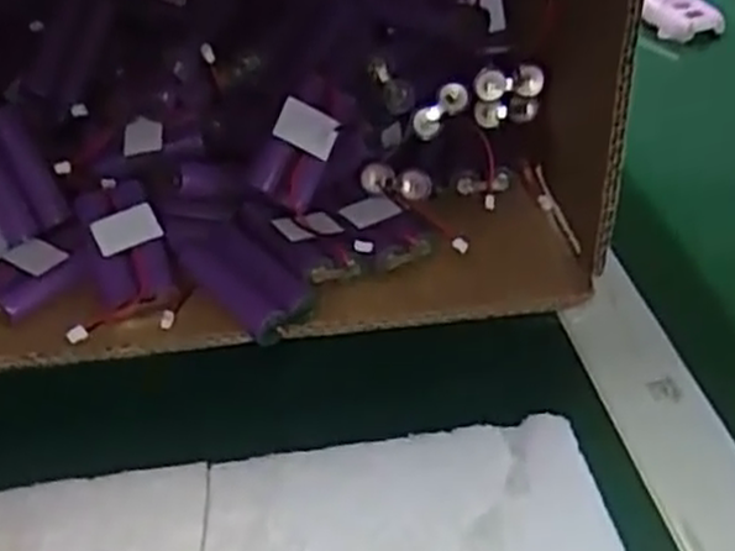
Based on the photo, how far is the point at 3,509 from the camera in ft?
1.100

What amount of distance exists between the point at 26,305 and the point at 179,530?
6.16 inches

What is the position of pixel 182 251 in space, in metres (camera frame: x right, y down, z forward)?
(-0.090, -0.012, 0.439)

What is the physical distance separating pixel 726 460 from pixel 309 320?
0.180m

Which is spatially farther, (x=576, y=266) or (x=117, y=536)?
(x=576, y=266)

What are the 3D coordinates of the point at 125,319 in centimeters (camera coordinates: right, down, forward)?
(-11.2, 2.0, 41.9)

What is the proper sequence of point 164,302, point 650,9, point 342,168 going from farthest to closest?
point 650,9, point 342,168, point 164,302

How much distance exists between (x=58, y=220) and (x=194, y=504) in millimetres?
182

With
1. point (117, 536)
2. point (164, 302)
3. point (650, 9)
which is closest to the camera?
point (117, 536)

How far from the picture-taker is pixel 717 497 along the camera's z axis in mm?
349

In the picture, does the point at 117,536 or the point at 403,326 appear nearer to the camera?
the point at 117,536

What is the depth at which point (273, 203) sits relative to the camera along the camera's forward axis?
451 mm

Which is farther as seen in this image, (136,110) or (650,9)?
(650,9)

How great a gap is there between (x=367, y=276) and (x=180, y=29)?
0.577 ft

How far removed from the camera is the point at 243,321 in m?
0.406

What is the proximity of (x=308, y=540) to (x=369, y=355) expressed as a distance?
0.117 m

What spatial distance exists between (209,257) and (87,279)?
5.8cm

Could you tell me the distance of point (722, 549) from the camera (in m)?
0.334

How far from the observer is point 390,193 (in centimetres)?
46.2

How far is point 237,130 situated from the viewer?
1.515 feet

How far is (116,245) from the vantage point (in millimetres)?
425

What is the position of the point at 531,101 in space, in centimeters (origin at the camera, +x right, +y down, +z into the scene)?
(8.5, -9.1, 48.6)

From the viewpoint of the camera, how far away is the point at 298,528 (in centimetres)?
33.0
